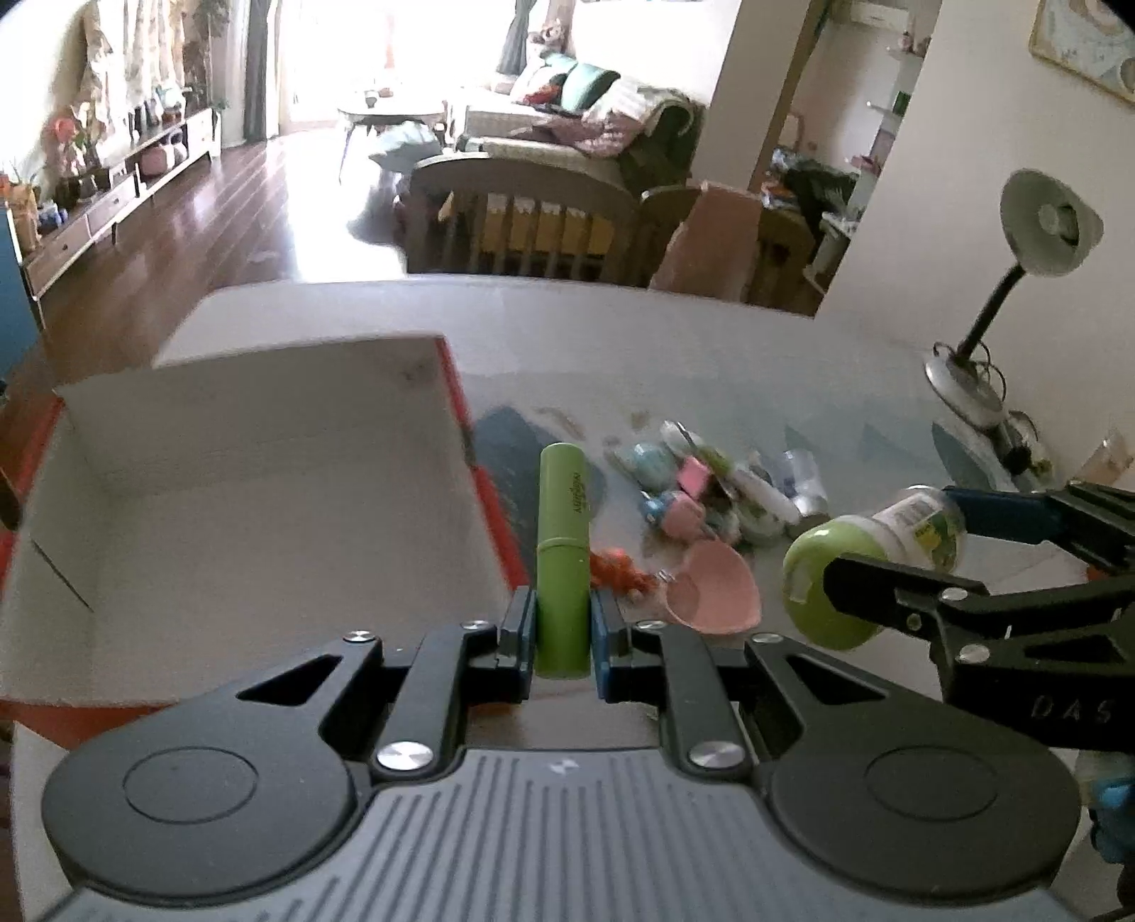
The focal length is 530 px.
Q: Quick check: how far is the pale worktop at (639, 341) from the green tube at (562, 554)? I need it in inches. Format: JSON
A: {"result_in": 17.5}
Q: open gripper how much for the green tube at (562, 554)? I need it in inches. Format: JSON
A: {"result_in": 0.6}
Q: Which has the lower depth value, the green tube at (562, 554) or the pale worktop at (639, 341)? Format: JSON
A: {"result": "green tube"}
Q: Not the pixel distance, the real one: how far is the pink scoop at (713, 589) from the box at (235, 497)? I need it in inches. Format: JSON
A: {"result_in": 13.7}
